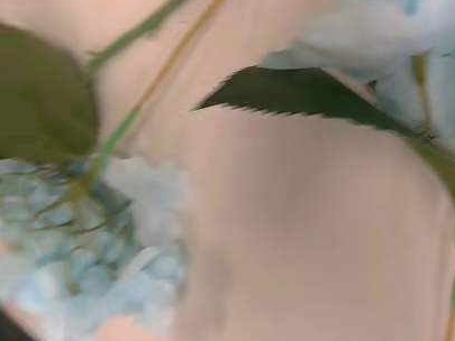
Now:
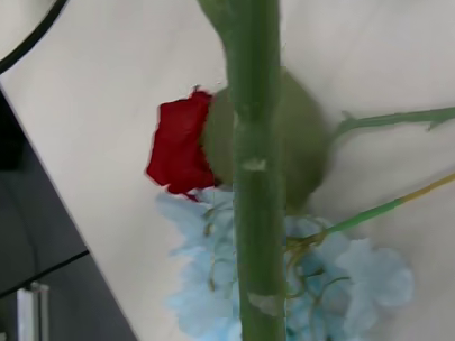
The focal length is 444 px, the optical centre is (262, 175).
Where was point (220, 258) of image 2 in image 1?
[9, 220]
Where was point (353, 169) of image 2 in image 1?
[116, 100]
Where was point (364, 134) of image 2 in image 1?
[112, 64]
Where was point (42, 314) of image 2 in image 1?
out of view
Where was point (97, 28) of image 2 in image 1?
out of view
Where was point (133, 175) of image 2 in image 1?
out of view
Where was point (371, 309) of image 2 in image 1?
[173, 217]
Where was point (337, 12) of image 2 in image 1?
out of view
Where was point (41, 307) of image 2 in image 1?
out of view
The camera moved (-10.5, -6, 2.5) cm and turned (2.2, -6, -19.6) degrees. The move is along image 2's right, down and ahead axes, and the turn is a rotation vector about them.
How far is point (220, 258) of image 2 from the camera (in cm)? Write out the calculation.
In image 1: (9, 220)
Lens distortion: small
Without the rotation = (9, 220) rotated by (-2.2, 6, 19.6) degrees = (63, 159)
Disparity in x = 63 - 220 = -157 px
Pixels from centre = 63 - 262 = -199 px
Depth = (focal length * move right - pixels from centre * move ahead) / disparity = (444 * (-10.5) - (-199) * 2.5) / (-157) = (-4662 - (-497.5)) / (-157) = -4164.5 / (-157) = 26.5 cm
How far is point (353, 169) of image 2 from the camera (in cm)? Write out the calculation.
In image 1: (116, 100)
Lens distortion: small
Without the rotation = (116, 100) rotated by (-2.2, 6, 19.6) degrees = (195, 83)
Disparity in x = 195 - 353 = -158 px
Pixels from centre = 195 - 262 = -67 px
Depth = (focal length * move right - pixels from centre * move ahead) / disparity = (444 * (-10.5) - (-67) * 2.5) / (-158) = (-4662 - (-167.5)) / (-158) = -4494.5 / (-158) = 28.4 cm
